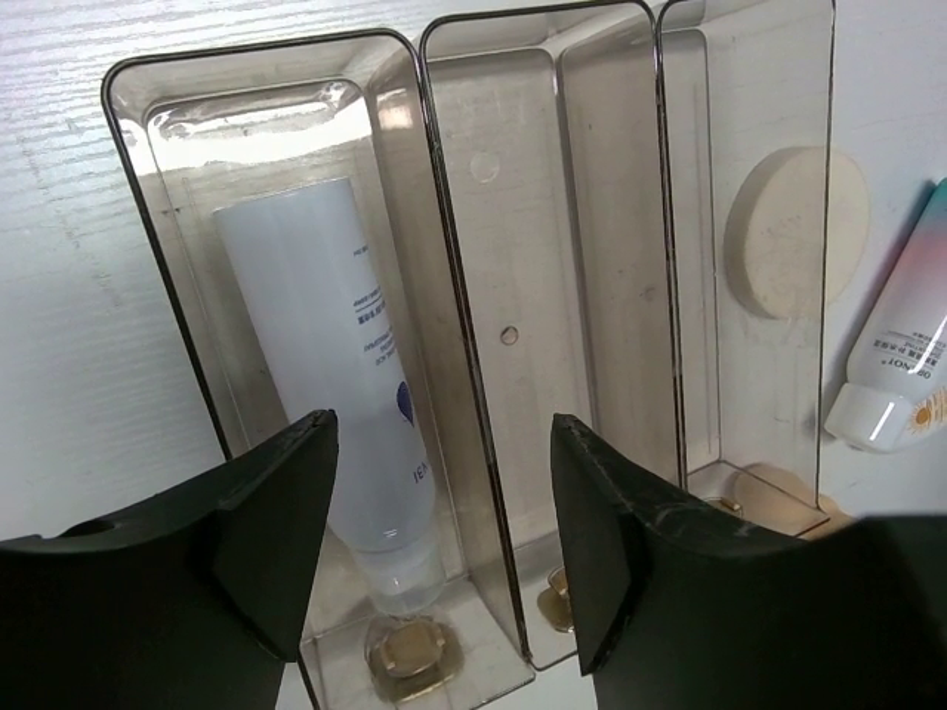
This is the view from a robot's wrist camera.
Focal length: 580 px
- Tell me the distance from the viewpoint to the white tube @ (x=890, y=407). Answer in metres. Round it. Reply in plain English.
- It's roughly 0.32 m from the lens.
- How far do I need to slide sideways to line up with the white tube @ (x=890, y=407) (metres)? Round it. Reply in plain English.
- About 0.24 m right, I think.
